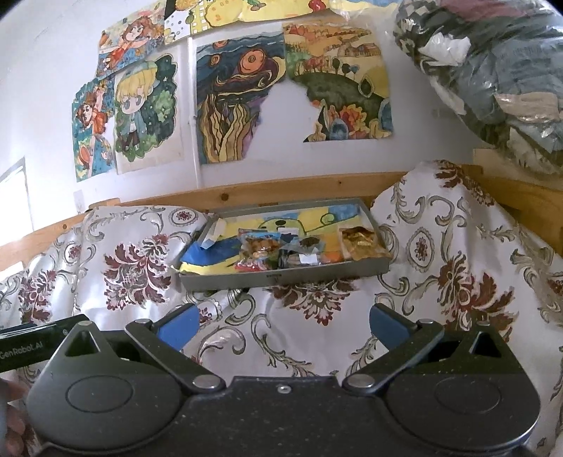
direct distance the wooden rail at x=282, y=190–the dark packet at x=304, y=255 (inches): 10.7
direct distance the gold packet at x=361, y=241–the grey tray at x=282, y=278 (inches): 5.6
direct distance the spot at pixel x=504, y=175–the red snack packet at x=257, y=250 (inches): 22.1
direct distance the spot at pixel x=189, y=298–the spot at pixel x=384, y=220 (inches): 15.3
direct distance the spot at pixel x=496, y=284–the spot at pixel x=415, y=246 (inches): 6.6
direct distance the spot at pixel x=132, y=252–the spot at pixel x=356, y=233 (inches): 17.2
